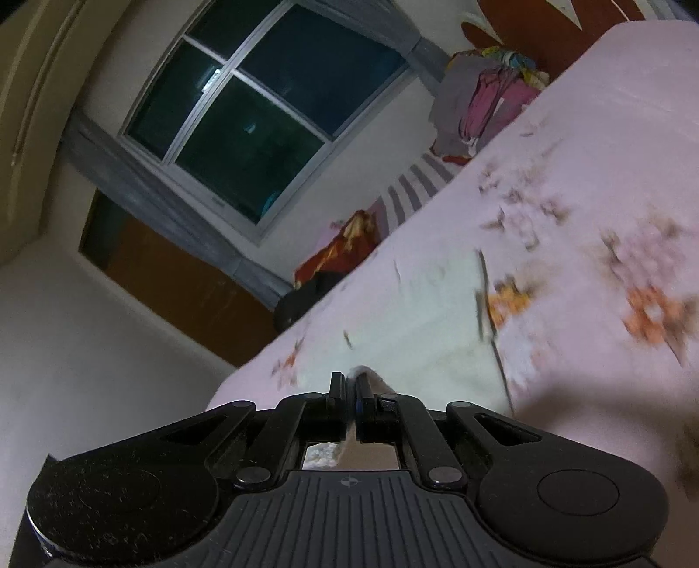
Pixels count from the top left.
What's the range from the camera to the point at [243, 287]? (in m) Digits only. 2.32
What is the true 3D distance from the point at [330, 213] to the point at [243, 287]? (in m) Digits only. 0.85
Looking at this photo, is the point at [333, 165] farther from the camera than the point at [474, 300]? Yes
how far the point at [224, 262] from the point at [333, 165]
(in m) Digits only. 0.99
Tell me the distance from the viewpoint to the point at [224, 262]. (in m) Digits only. 2.12
